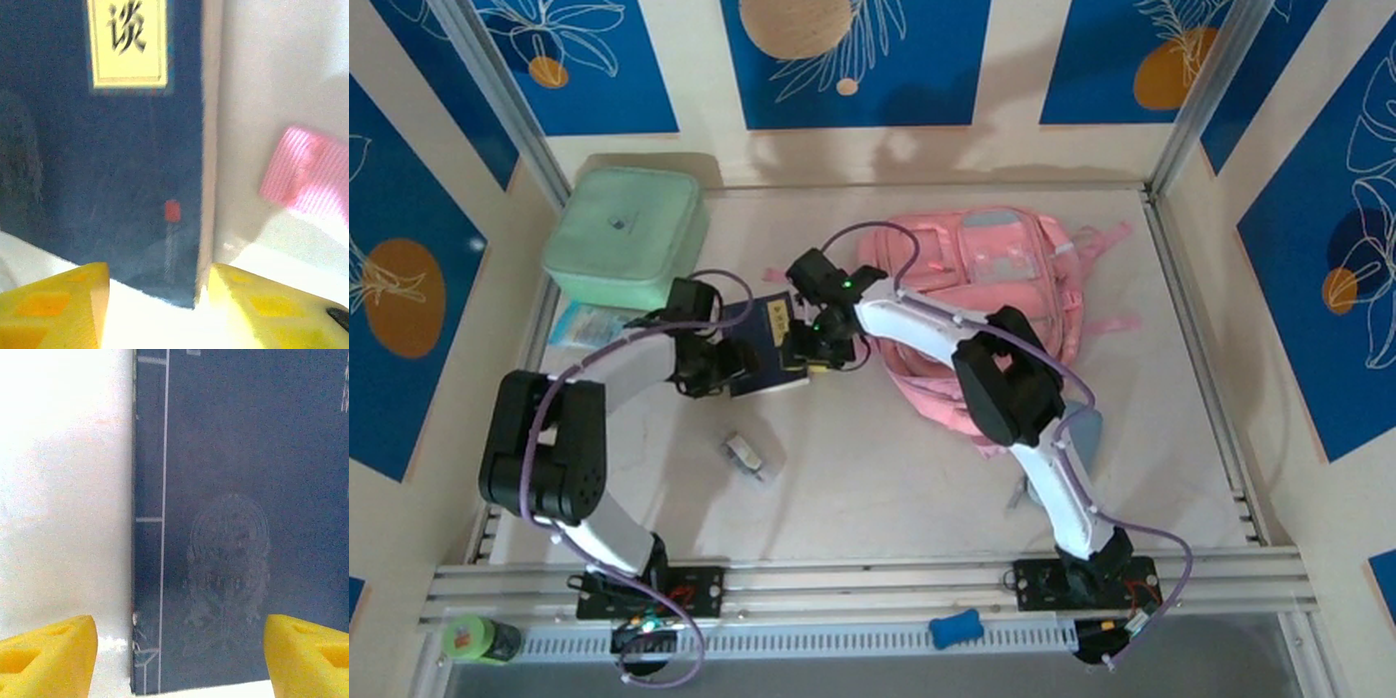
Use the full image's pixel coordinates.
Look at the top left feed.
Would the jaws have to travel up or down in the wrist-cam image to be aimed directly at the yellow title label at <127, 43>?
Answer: Up, in its own frame.
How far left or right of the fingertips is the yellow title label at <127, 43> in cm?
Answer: 1.0 centimeters left, approximately.
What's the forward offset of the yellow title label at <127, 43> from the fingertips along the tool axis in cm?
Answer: The yellow title label at <127, 43>: 2.7 centimeters.
